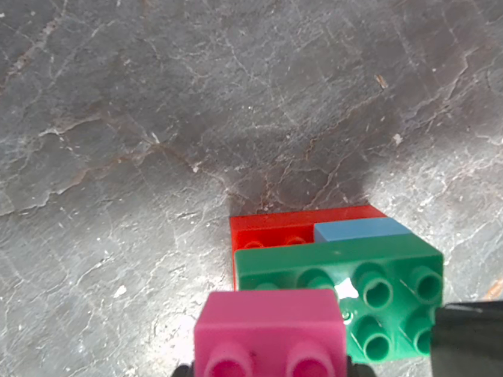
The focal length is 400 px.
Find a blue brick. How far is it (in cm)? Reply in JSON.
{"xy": [376, 226], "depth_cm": 15.0}
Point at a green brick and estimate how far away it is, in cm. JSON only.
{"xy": [392, 268], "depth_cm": 12.7}
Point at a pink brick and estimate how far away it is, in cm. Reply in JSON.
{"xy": [268, 338], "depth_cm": 8.1}
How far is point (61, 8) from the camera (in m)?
0.149
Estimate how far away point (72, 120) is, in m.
0.155
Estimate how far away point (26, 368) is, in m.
0.166
